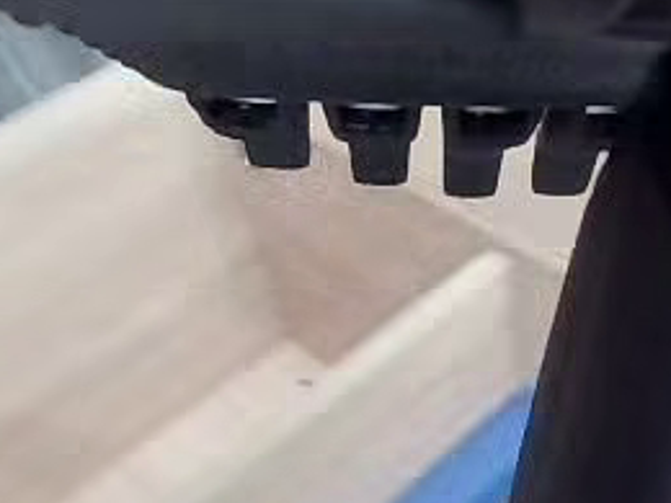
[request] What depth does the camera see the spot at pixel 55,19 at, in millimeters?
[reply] 67
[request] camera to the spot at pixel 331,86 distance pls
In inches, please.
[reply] 3
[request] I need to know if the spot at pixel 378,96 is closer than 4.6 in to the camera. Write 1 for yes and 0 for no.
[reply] 1
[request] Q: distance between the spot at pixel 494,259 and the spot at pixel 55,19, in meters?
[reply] 0.39
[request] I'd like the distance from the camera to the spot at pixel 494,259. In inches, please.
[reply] 17
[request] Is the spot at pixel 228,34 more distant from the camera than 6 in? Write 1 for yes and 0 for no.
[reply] 0
